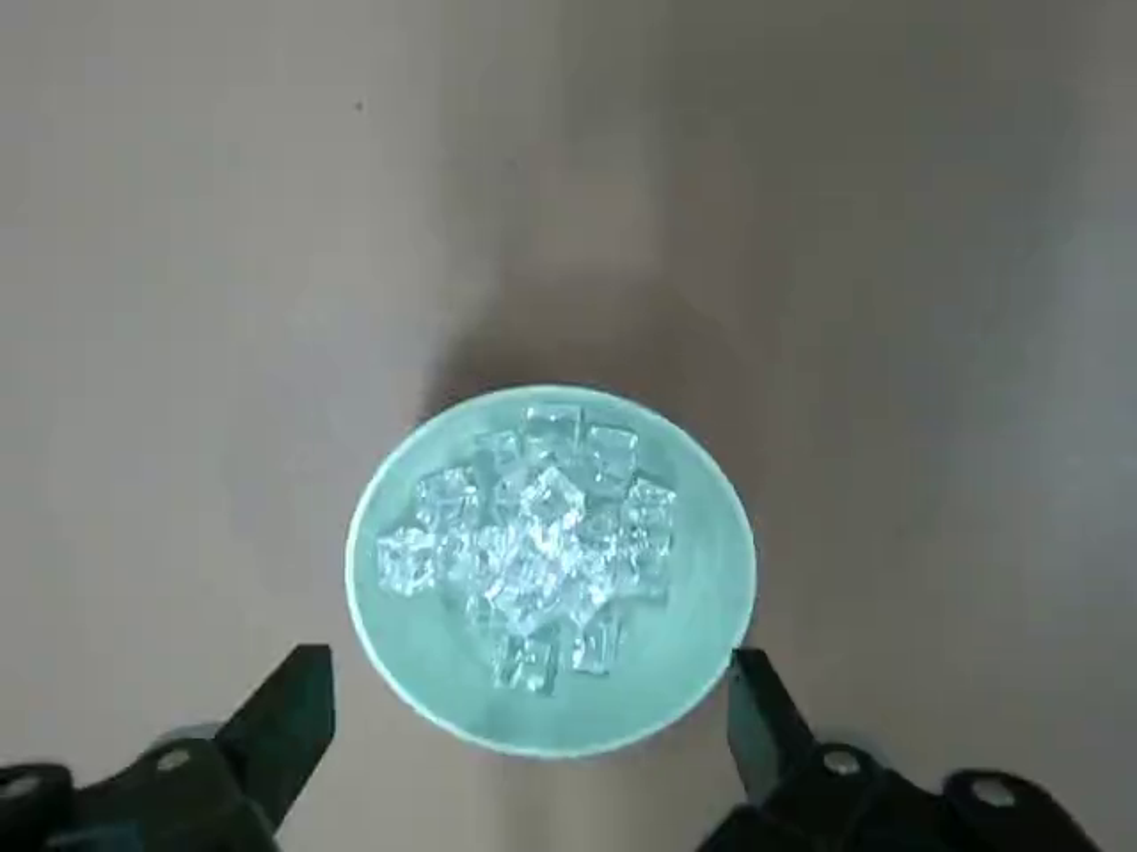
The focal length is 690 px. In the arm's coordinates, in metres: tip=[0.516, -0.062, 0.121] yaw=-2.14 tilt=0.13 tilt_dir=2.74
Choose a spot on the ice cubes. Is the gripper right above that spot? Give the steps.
Ice cubes: at (542, 549)
Spot straight below the gripper: (547, 505)
Gap right in the image ≈ -0.003 m
Gap up in the image ≈ -0.017 m
Image right, in the arm's axes = (cos(yaw), sin(yaw)) = (cos(-2.14), sin(-2.14)) = (-0.539, -0.842)
Image up, in the arm's axes = (-sin(yaw), cos(yaw)) = (0.842, -0.539)
Move = gap right × image right + gap up × image up = -0.003 × (-0.539, -0.842) + (-0.017) × (0.842, -0.539) = (-0.013, 0.012) m
Target = tip + move = (0.516, -0.062) + (-0.013, 0.012) = (0.503, -0.050) m
Distance to move = √((-0.013)² + 0.012²) = 0.018 m
Lined up (within 0.02 m)? 0.018 < 0.02, so yes
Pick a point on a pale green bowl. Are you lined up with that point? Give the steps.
Pale green bowl: at (546, 717)
Spot straight below the gripper: (547, 505)
Gap right in the image ≈ -0.002 m
Gap up in the image ≈ -0.082 m
Image right, in the arm's axes = (cos(yaw), sin(yaw)) = (cos(-2.14), sin(-2.14)) = (-0.539, -0.842)
Image up, in the arm's axes = (-sin(yaw), cos(yaw)) = (0.842, -0.539)
Move = gap right × image right + gap up × image up = -0.002 × (-0.539, -0.842) + (-0.082) × (0.842, -0.539) = (-0.068, 0.046) m
Target = tip + move = (0.516, -0.062) + (-0.068, 0.046) = (0.448, -0.016) m
Distance to move = √((-0.068)² + 0.046²) = 0.082 m
Lined up (within 0.02 m)? 0.082 ≥ 0.02, so no
